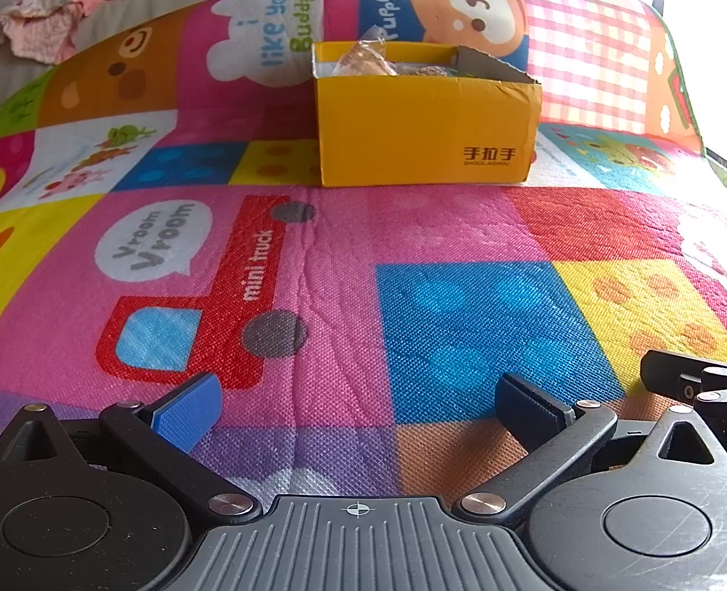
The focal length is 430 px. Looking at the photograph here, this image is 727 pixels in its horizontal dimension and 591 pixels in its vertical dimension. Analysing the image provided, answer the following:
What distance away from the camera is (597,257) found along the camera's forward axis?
0.748 feet

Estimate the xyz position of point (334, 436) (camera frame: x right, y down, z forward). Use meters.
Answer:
(-0.010, 0.049, 0.143)

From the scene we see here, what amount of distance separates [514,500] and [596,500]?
14mm

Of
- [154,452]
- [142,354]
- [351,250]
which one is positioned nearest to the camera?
[154,452]

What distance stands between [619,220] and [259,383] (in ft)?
0.851

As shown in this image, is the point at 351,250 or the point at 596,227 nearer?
the point at 351,250

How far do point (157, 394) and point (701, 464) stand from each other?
17.5cm

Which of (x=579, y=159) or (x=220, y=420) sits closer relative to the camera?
(x=220, y=420)

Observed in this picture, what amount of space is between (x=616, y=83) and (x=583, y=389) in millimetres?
446

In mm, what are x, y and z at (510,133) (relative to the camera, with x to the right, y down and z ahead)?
(102, -111, 271)

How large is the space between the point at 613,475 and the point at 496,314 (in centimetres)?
13.0

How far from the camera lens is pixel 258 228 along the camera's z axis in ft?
0.802

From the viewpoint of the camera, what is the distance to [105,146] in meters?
0.392

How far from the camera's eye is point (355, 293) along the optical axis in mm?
203

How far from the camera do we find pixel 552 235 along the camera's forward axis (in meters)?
0.246

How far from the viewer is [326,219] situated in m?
0.254

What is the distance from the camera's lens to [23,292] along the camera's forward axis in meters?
0.189

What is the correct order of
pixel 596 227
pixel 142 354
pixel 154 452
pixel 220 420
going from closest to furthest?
pixel 154 452 → pixel 220 420 → pixel 142 354 → pixel 596 227

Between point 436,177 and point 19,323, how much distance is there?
0.276 meters

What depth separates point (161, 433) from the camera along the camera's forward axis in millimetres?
96

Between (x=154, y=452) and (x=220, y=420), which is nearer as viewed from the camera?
(x=154, y=452)

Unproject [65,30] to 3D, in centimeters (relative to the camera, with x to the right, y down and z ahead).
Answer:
(-77.3, -67.8, 75.1)

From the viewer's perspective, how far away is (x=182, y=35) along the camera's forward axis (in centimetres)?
40.4
